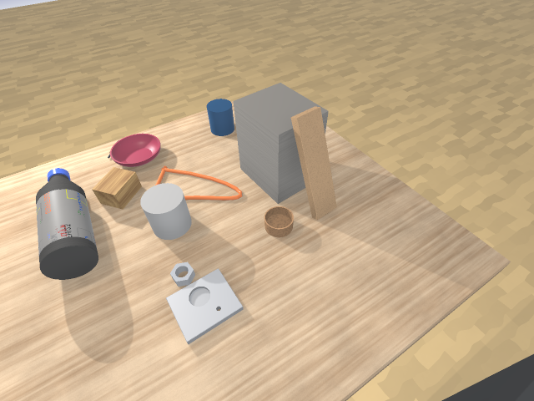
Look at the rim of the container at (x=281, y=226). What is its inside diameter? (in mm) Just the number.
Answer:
39
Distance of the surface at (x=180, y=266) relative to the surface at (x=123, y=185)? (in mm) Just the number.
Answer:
170
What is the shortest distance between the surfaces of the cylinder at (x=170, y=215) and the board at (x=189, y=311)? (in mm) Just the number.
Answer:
81
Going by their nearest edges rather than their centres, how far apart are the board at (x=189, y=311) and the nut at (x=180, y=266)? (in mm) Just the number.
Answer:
4
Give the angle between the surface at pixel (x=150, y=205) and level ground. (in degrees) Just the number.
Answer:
0
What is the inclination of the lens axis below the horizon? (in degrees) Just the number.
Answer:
47
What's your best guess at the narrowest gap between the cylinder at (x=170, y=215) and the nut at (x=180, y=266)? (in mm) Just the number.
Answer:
51
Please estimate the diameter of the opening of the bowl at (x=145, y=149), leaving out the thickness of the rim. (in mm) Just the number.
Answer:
83
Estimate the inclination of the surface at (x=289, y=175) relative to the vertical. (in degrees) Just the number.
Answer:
0
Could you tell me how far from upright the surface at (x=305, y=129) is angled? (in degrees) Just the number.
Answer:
22
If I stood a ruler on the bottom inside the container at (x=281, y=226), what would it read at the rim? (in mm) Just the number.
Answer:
15
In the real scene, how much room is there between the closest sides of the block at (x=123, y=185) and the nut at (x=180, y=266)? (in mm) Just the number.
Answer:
152
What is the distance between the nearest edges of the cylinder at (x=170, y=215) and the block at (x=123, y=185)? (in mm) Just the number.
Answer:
61
